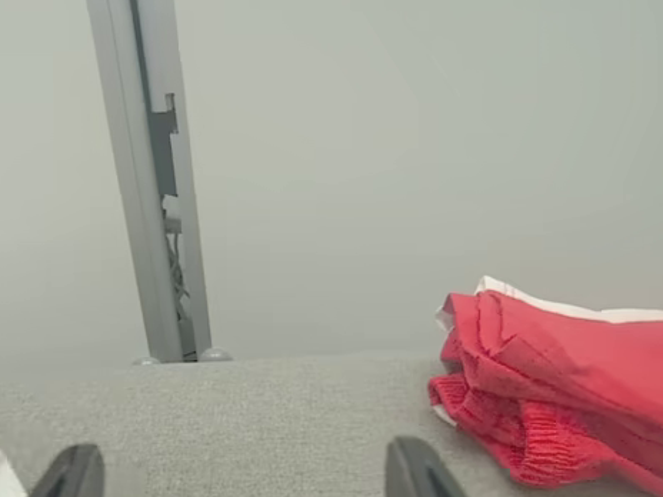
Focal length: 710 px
Query: The surface at column 380, row 230 vs the surface at column 203, row 467, which is nearer the lens?
Result: Comparing the surface at column 380, row 230 and the surface at column 203, row 467, the smaller distance from the camera belongs to the surface at column 203, row 467.
Query: The surface at column 199, row 496 vs the surface at column 363, row 310, which is nearer the lens?
Result: Comparing the surface at column 199, row 496 and the surface at column 363, row 310, the smaller distance from the camera belongs to the surface at column 199, row 496.
Query: How far is the surface at column 199, row 496 located from the grey post at column 145, row 87? No need to be exact.
Result: The vector from the surface at column 199, row 496 to the grey post at column 145, row 87 has a length of 0.48 meters.
Query: What is the distance between the camera and the grey post at column 145, row 87? No need to be exact.
Result: Relative to the camera, the grey post at column 145, row 87 sits at a depth of 0.67 meters.
Query: How far is the surface at column 117, row 44 from where the picture was taken? No need to be exact.
Result: The camera is separated from the surface at column 117, row 44 by 0.65 meters.
